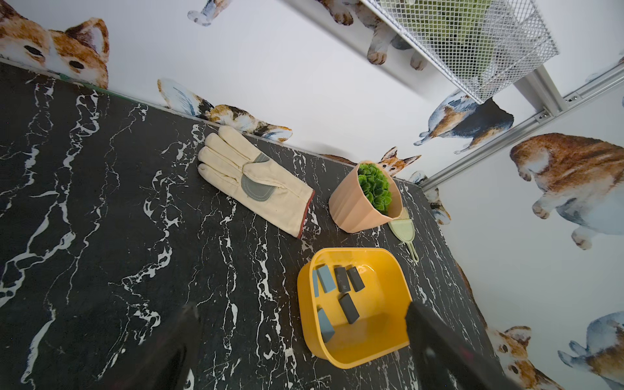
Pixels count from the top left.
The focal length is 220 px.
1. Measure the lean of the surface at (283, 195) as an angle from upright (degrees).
86
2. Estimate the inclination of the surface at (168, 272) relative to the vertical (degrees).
90
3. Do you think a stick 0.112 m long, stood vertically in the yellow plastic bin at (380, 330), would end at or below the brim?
No
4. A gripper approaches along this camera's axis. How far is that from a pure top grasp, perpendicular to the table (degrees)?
46
